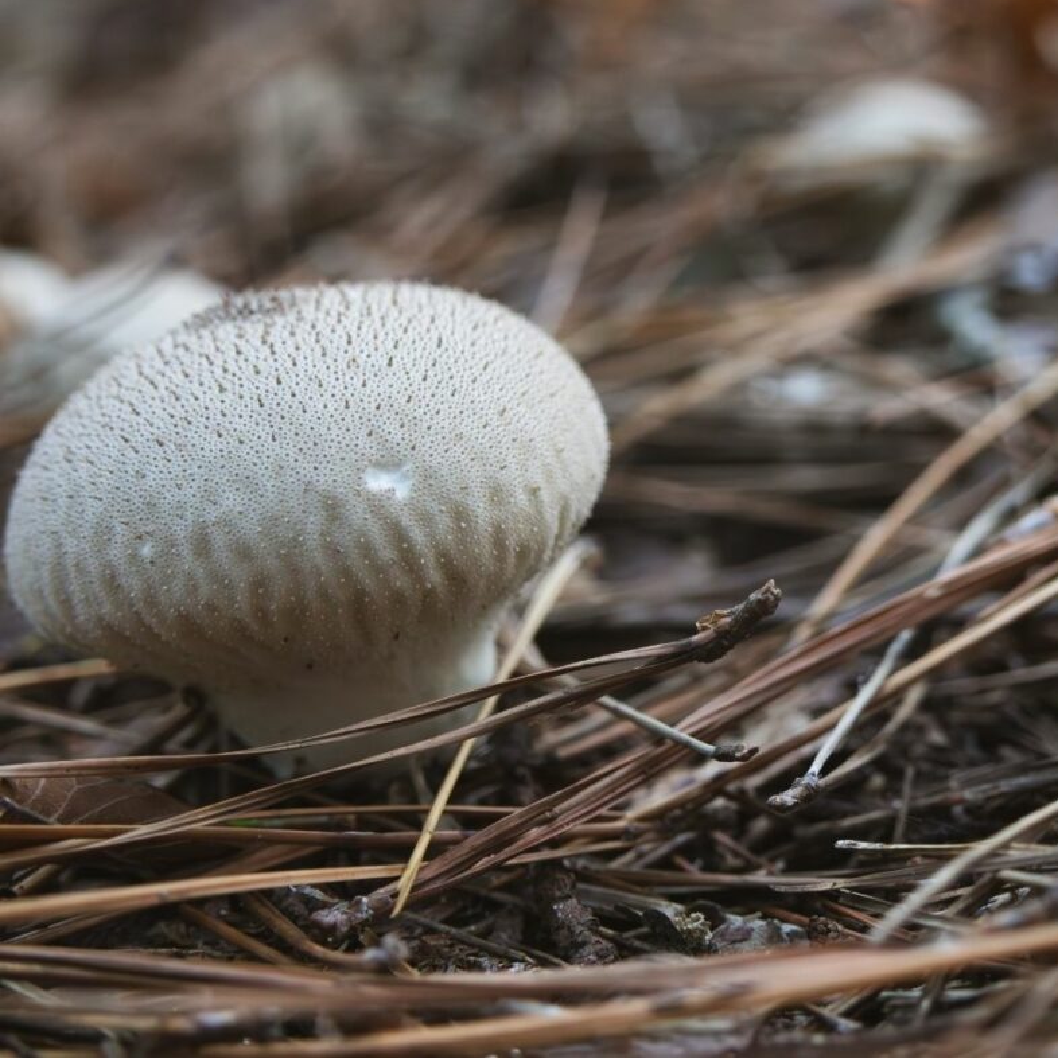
Is the mushroom base at 353,703 nearer to the point the photo was taken from than the brown pine straw at 1047,385?
Options: Yes | No
Yes

How much distance lies between the small stick at 907,638 and pixel 66,785, point to point?
Options: 6cm | 19cm | 33cm | 10cm
6cm

Give the depth of the small stick at 907,638 relative to the camera.
Options: 14cm | 28cm
14cm

Please report the distance between the lens and pixel 346,491.
Options: 12cm | 4cm | 7cm | 3cm
12cm

